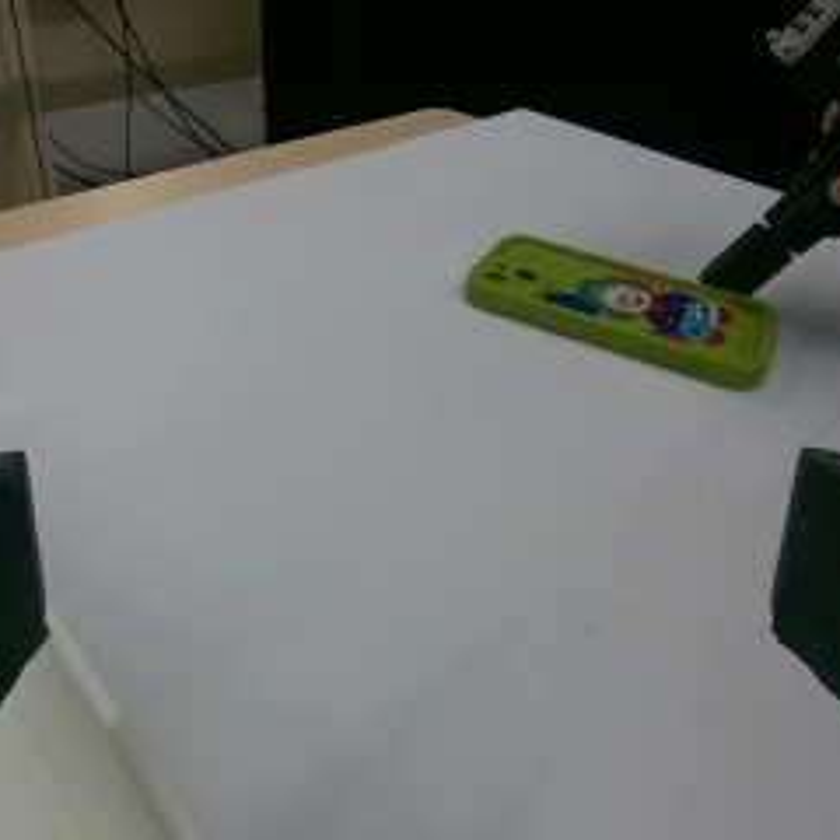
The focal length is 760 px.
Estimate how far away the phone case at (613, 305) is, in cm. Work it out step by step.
Physical size ~ 15.0 cm
Opposite edges: (478, 266), (770, 352)
Apparent size = sqrt((770 - 478)**2 + (352 - 266)**2) = 304 px
Depth = focal length * physical size / apparent size = 760 * 15.0 / 304 = 37.5 cm
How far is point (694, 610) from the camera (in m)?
0.252
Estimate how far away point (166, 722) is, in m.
0.209
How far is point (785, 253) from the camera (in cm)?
37.6
